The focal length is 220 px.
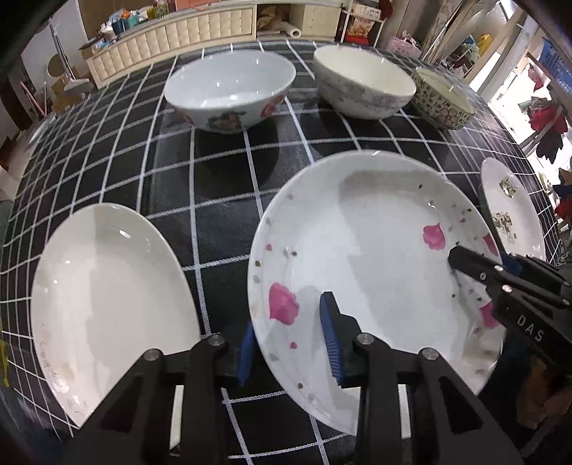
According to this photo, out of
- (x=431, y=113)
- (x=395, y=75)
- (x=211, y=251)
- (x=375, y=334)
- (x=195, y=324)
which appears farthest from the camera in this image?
(x=431, y=113)

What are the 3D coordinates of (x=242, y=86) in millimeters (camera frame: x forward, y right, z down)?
(173, -46, -151)

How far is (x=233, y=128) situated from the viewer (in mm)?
153

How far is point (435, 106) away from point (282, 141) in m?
0.195

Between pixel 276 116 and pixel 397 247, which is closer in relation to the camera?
pixel 397 247

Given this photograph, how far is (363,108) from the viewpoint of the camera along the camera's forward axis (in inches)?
6.55

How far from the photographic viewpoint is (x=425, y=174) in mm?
139

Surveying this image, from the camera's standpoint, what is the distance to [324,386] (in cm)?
9.4

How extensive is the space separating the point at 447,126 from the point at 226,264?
0.296 m

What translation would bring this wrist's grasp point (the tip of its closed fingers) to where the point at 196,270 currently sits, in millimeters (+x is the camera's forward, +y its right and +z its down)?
(4, -61, -15)

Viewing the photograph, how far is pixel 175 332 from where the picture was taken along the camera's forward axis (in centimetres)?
10.7

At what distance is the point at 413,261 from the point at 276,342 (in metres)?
0.109

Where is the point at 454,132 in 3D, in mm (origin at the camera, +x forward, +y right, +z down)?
(227, 246, -161)

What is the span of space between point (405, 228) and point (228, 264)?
0.423 ft

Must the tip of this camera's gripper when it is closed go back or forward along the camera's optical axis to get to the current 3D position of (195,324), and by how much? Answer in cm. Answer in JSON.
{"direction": "back", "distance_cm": 3.5}

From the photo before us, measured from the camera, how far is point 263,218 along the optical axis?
11.3cm

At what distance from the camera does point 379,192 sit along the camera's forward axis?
0.149m

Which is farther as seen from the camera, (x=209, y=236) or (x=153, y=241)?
(x=209, y=236)

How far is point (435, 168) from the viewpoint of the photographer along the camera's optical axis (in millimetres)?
189

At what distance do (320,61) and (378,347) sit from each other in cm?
21.6

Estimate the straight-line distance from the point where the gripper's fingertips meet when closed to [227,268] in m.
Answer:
0.044

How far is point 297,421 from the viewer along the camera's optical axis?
104 mm

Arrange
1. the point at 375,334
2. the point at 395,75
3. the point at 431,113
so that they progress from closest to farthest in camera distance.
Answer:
the point at 375,334 → the point at 395,75 → the point at 431,113

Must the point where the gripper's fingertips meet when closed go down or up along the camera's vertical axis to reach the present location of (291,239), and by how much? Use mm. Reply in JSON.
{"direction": "up", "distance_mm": 35}

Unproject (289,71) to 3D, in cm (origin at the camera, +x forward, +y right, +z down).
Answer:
(14.5, 0.0, -14.2)

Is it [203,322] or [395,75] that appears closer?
[203,322]

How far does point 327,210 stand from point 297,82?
7.63 inches
